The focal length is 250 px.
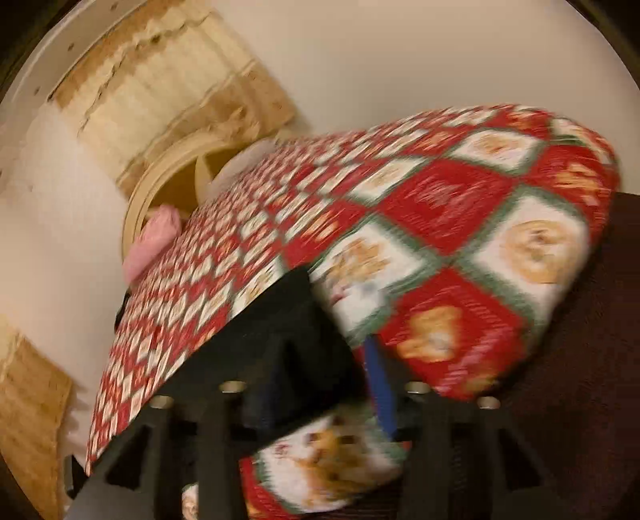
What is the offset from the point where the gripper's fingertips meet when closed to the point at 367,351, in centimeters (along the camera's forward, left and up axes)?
(-2.5, -1.9, 0.3)

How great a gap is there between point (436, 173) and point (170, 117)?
6.572 ft

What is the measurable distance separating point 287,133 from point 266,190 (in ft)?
3.795

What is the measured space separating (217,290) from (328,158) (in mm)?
448

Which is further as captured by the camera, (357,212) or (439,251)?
(357,212)

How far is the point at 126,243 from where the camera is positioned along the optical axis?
60.93 inches

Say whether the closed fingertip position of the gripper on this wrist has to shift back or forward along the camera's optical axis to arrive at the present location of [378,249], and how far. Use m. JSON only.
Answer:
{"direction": "forward", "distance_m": 0.043}

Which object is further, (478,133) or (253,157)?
(253,157)

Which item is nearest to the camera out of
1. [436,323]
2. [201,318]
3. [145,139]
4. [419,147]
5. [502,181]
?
[436,323]

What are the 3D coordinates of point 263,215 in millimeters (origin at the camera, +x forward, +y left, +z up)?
(600, 152, 154)

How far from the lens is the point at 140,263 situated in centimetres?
132.5

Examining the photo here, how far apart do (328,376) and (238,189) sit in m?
1.205

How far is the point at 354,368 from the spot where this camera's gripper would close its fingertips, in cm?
2.2

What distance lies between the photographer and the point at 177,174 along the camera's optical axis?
58.66 inches

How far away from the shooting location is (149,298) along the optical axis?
0.858m

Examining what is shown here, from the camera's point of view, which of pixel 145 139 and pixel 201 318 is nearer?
pixel 201 318

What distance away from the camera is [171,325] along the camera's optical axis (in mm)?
491

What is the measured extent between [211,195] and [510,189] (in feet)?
5.340

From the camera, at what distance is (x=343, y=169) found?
1.464 ft

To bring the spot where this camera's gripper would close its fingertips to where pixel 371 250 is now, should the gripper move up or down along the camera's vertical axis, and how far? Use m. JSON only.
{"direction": "up", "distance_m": 0.055}

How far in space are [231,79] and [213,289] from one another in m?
1.764

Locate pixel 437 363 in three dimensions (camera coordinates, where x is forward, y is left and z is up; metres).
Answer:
(0.104, -0.055, -0.043)

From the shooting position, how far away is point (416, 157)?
0.237m

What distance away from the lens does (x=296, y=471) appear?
0.353 ft

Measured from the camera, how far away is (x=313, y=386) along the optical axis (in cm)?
12.5

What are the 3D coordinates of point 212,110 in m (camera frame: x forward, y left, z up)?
(1.398, 0.826, 1.239)

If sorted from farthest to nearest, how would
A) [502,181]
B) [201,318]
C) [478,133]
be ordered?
[201,318], [478,133], [502,181]
